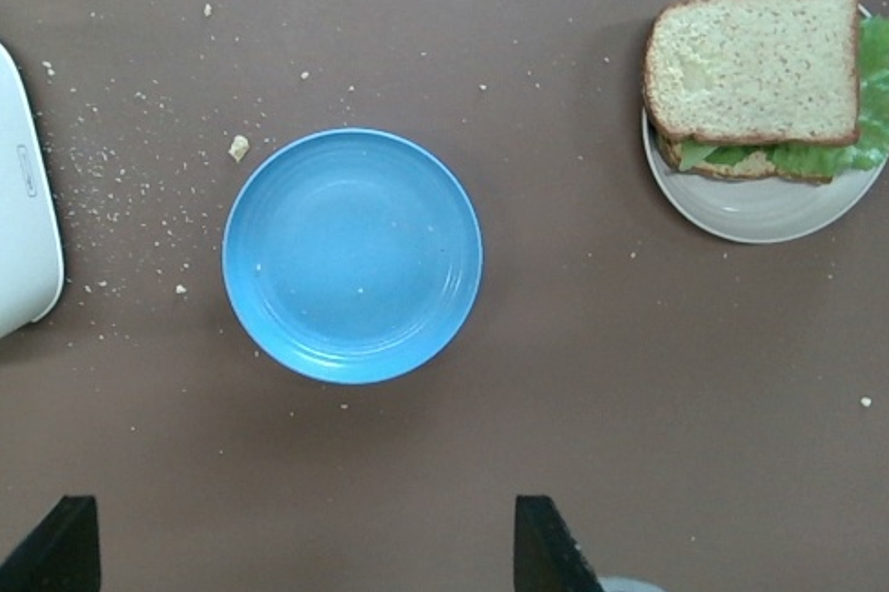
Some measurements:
Would taping a card over the right half of the image leave the lettuce mostly uncovered?
no
If the robot turned its wrist camera as little as possible so that the lettuce ended up dead centre, would it turn right or left?
right
